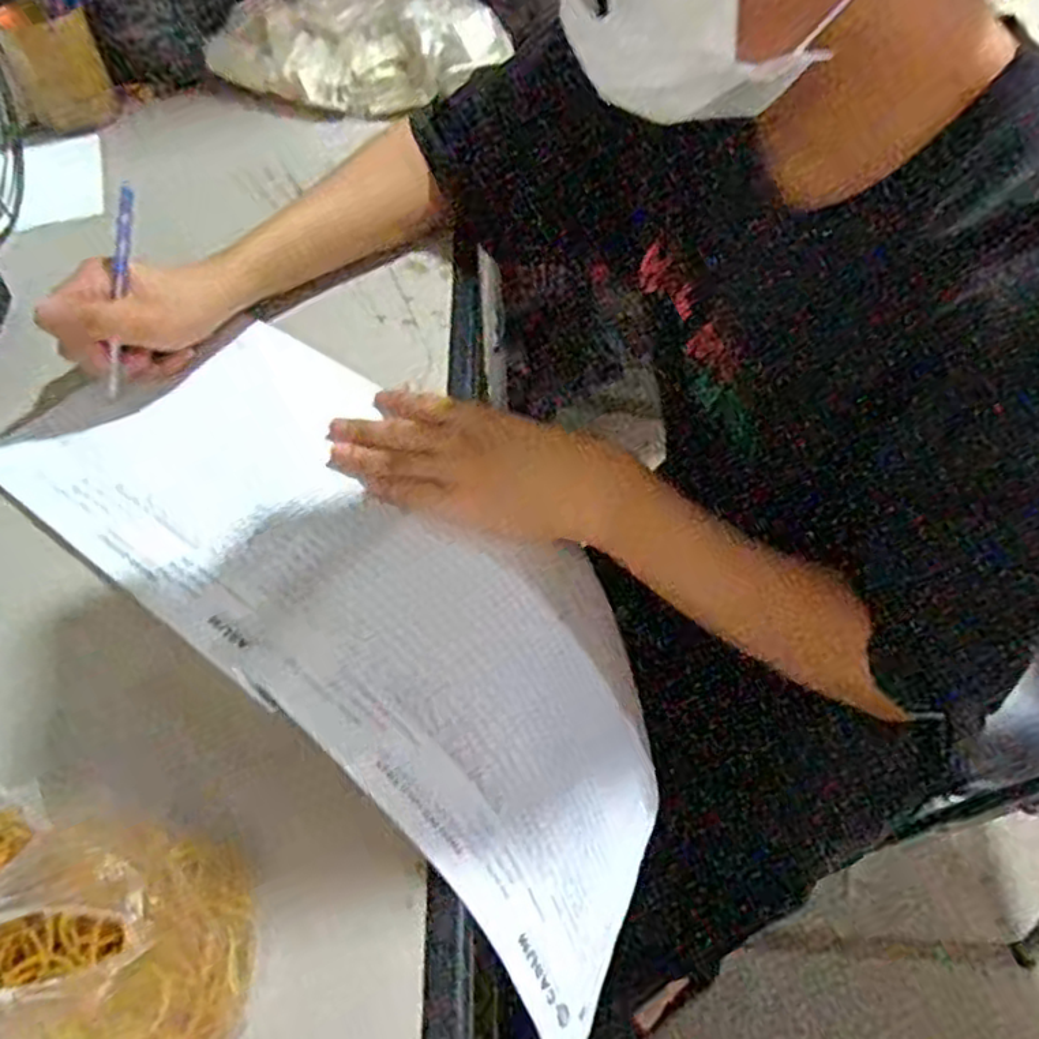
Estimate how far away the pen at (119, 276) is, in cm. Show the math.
Opposite edges: (126, 183), (109, 395)
Physical size parallel to the image plane: about 13.7 cm
Size in pixels = sqrt((126 - 109)^2 + (395 - 183)^2) = 213 px
Focal length: about 850 px
Distance = focal length * physical size / size in pixels = 850 * 13.7 / 213 = 54.7 cm
